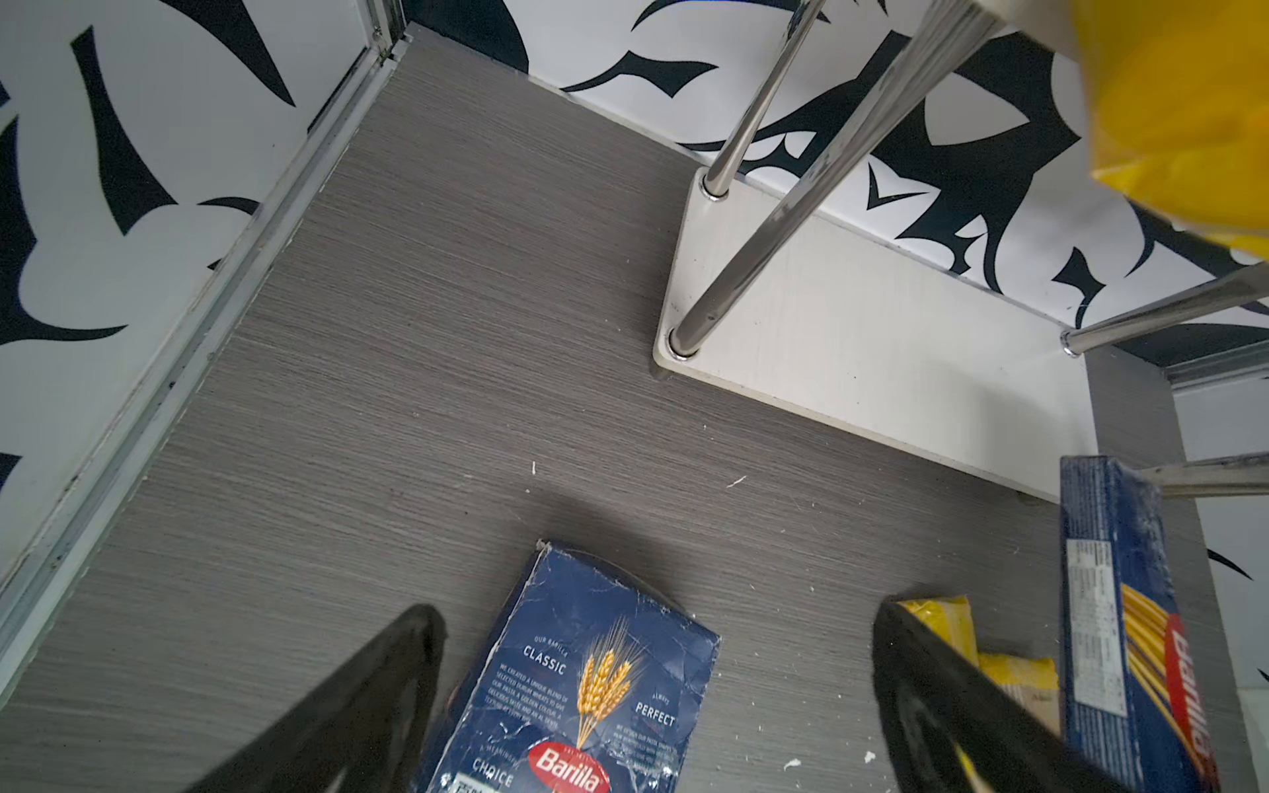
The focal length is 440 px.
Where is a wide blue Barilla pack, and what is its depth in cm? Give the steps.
Position in the image: (570, 714)
Edges: (477, 664), (691, 732)
Apparent size = sqrt((691 - 477)**2 + (732 - 664)**2) = 225 px
Real size ~ 14.0 cm
Depth = focal length * real size / apparent size = 440 * 14.0 / 225 = 27.4 cm
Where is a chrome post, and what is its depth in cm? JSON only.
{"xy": [958, 26], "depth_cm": 13.0}
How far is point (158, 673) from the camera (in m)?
0.27
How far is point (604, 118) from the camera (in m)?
0.50
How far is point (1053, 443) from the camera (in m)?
0.47
